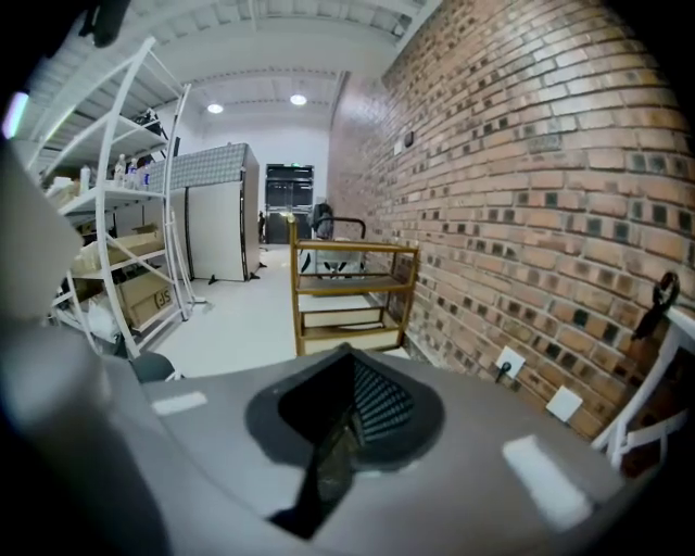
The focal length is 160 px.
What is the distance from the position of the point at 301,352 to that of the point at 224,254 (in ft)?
6.115

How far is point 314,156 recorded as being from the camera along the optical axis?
15.522 feet

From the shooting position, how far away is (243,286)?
1.881 metres

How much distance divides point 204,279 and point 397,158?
2776mm

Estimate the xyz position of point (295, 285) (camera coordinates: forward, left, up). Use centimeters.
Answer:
(77.0, 26.2, -7.4)

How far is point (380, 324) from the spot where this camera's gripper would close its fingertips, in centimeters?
124.9

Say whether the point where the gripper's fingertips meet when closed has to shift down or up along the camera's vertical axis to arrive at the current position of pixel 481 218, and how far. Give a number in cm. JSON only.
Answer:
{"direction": "up", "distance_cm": 25.4}

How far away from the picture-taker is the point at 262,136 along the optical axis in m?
4.136

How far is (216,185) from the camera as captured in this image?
160.7 centimetres

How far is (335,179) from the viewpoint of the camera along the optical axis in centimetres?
374.7

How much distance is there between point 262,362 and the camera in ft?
2.710

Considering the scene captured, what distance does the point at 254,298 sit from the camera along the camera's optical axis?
63.51 inches

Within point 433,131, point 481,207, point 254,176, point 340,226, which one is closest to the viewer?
point 481,207

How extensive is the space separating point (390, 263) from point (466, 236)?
27.35 inches

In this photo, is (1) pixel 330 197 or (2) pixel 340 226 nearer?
(2) pixel 340 226

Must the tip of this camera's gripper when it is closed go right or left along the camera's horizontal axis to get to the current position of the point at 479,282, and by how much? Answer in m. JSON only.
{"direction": "right", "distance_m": 0.520}

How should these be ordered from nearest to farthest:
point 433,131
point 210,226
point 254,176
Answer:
point 433,131 → point 210,226 → point 254,176

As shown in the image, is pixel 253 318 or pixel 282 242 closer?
pixel 253 318

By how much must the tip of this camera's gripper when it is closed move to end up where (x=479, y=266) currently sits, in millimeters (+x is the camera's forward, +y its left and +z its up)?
(442, -519, 66)

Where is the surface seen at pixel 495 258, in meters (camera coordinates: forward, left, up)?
(0.479, -0.530, 0.039)

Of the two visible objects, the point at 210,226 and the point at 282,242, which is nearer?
the point at 210,226

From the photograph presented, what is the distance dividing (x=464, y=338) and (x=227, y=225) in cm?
253.4

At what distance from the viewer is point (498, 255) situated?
1.529 ft

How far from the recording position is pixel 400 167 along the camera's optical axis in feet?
3.506

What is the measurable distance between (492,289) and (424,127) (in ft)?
3.211

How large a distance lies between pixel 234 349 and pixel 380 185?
1.749 meters

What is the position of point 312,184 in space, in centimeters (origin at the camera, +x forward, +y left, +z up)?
(504.5, 126.0, 287.3)
